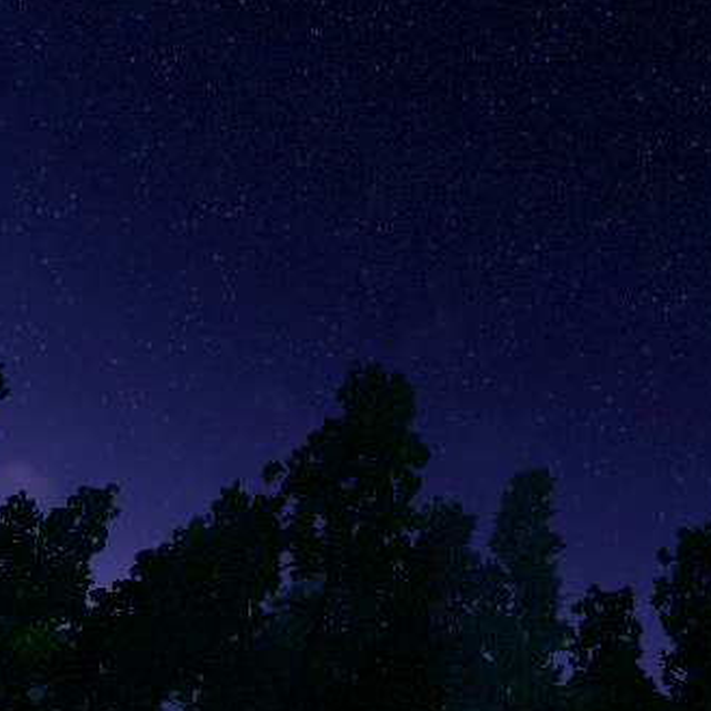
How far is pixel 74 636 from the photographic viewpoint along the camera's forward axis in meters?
60.7

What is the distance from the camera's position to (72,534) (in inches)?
3097

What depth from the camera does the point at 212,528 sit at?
8000 cm

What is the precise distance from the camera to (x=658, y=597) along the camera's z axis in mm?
67776

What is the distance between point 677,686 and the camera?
6704cm

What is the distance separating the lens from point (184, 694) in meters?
75.9

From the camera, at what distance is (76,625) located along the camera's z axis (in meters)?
64.1

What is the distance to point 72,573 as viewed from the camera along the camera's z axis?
7850 cm

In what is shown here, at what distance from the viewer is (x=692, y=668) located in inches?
2502
